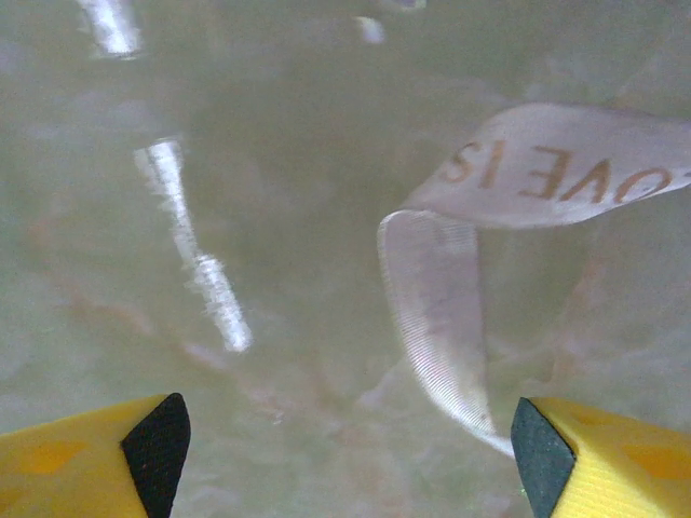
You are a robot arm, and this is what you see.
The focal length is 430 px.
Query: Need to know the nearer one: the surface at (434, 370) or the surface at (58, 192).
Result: The surface at (58, 192)
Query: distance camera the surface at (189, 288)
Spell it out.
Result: Twelve centimetres
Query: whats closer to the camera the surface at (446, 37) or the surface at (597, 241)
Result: The surface at (446, 37)
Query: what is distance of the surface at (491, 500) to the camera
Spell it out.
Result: Seventeen centimetres
